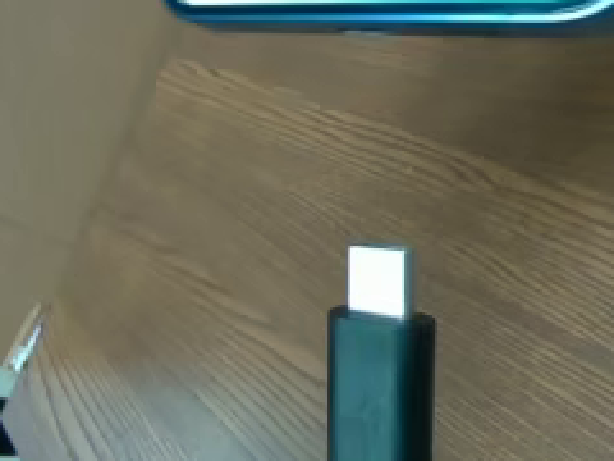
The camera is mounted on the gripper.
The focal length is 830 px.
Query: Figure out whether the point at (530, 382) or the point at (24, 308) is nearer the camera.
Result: point at (530, 382)
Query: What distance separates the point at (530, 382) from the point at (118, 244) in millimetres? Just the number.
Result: 518
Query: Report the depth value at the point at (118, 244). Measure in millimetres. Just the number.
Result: 840
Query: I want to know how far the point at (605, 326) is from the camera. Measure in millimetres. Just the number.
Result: 398
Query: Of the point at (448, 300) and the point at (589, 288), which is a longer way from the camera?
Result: point at (448, 300)
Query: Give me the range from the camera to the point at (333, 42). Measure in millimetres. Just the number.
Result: 671
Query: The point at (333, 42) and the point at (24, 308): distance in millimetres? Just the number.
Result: 460
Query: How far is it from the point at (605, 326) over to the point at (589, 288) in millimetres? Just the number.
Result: 23
